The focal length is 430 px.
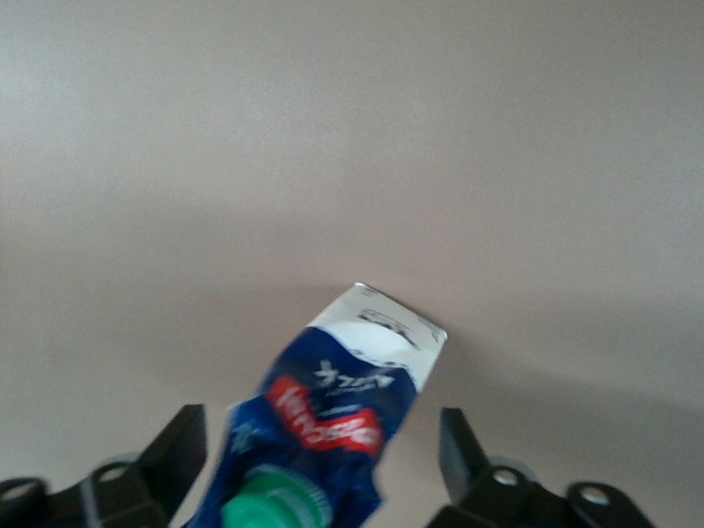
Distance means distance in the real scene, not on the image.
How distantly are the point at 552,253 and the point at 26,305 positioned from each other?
474 millimetres

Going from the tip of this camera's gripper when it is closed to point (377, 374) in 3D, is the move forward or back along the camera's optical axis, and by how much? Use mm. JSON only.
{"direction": "forward", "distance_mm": 29}

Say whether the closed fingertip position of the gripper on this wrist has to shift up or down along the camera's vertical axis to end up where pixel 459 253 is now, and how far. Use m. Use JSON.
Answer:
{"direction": "up", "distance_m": 0.068}

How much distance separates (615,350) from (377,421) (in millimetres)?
196

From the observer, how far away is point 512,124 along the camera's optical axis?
27.0cm

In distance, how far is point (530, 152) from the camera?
26.9 centimetres

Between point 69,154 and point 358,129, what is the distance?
0.872 ft

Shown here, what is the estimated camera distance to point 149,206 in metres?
0.357

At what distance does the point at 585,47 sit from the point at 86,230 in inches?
16.27

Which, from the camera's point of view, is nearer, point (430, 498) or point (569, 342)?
point (569, 342)

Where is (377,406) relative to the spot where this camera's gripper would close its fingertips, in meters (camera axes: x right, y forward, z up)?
(0.020, 0.003, 0.004)

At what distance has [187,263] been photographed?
0.355 metres

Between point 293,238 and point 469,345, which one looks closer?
point 469,345

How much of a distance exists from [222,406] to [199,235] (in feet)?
0.482

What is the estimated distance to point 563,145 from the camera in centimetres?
26.4

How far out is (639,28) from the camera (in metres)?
0.244

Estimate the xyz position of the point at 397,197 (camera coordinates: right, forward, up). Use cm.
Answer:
(3.0, 29.7, 4.8)

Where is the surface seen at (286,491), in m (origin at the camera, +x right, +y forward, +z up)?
(-0.020, 0.127, -0.068)

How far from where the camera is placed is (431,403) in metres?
0.311

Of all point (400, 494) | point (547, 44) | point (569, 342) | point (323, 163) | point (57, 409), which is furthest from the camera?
point (57, 409)

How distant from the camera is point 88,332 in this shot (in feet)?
1.302

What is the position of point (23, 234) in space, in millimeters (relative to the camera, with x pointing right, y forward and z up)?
(-316, 403, 29)

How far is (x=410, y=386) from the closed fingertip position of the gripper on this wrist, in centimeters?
4.9

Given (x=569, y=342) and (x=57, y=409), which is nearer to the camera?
(x=569, y=342)

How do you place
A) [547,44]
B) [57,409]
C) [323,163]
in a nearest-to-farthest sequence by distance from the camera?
[547,44] < [323,163] < [57,409]

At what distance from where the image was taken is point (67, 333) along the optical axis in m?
0.404

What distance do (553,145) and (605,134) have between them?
2.9 cm
